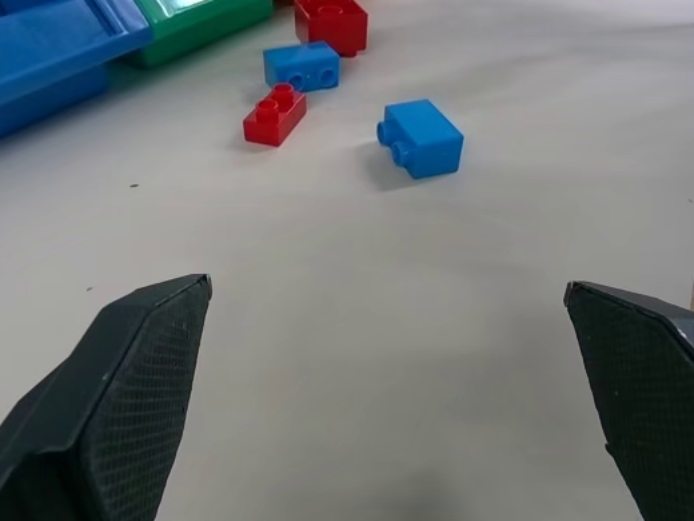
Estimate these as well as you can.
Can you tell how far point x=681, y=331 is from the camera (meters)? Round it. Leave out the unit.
0.07
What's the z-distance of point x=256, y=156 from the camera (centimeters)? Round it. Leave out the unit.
22
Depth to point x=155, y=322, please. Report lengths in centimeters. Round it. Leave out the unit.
7
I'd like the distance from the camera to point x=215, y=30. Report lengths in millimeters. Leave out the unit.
296
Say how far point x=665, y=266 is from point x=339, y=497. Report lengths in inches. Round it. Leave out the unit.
5
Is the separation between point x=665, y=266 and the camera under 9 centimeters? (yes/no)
no
